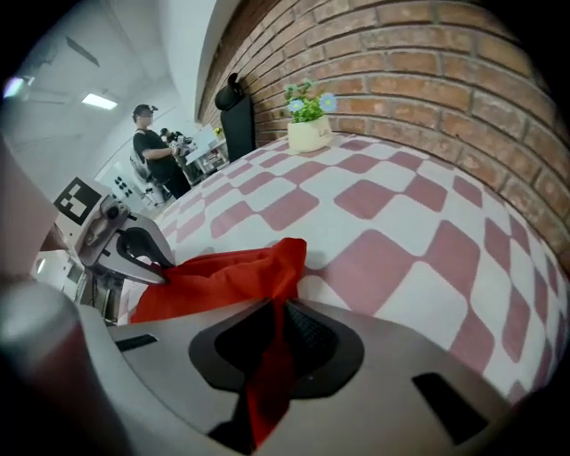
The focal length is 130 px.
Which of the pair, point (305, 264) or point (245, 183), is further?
point (245, 183)

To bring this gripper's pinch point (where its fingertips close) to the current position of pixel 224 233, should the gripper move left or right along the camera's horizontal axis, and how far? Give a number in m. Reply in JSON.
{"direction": "left", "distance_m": 0.082}

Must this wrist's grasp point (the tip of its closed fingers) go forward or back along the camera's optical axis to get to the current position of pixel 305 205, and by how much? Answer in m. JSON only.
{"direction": "forward", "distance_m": 0.085}

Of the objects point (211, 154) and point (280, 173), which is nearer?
point (280, 173)

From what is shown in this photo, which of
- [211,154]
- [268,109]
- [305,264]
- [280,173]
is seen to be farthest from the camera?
[211,154]

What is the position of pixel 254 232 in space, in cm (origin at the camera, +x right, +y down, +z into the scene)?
(-3.8, -0.2, 18.8)

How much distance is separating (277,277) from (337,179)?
0.620 ft

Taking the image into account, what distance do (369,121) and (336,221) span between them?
358 millimetres

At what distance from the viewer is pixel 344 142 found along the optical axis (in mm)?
305

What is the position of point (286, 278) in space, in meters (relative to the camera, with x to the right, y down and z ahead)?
(0.005, 0.039, 0.113)

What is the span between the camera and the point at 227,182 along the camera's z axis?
342 mm

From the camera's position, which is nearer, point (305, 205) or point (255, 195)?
point (305, 205)

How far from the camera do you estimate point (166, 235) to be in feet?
0.899

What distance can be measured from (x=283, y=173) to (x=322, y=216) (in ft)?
0.524

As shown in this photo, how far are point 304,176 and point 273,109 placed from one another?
59.6cm

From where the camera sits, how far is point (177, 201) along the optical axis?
397mm

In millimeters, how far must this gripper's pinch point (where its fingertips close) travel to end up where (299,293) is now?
27

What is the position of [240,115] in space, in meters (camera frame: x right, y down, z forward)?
(-0.230, -0.664, 0.594)

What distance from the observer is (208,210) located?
0.891ft

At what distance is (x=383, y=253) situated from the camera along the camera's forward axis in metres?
0.115

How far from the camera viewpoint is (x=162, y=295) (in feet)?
0.446

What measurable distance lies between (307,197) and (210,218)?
0.189m

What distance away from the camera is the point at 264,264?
0.122 metres

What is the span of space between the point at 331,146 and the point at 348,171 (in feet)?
0.488

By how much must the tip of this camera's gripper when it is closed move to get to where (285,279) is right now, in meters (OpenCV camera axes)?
(0.011, -0.013, 0.006)

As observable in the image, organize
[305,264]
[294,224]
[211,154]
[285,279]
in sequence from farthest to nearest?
1. [211,154]
2. [294,224]
3. [305,264]
4. [285,279]

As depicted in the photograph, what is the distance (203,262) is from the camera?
0.154m
